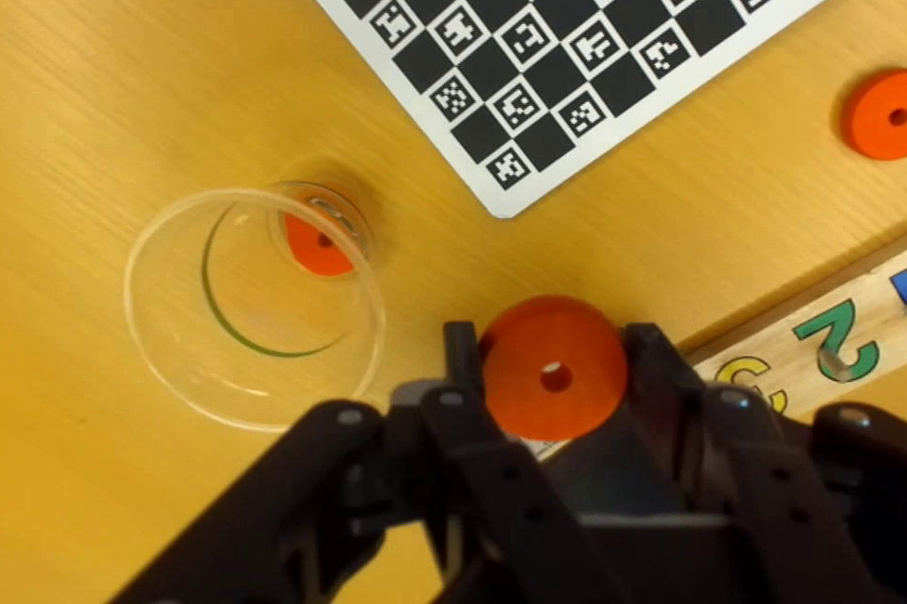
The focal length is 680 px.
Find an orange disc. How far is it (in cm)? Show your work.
Location: (895, 112)
Opposite edges: (894, 70), (894, 159)
Size in the image = 159 − 70 = 89 px
Real size ≈ 3.7 cm
Distance from the camera = focal length × real size / size in the image = 680 × 3.7 / 89 = 28.3 cm
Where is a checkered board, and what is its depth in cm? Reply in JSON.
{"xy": [535, 38], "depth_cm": 28.4}
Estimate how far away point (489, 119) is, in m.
0.30
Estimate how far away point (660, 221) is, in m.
0.32
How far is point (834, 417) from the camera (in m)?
0.12
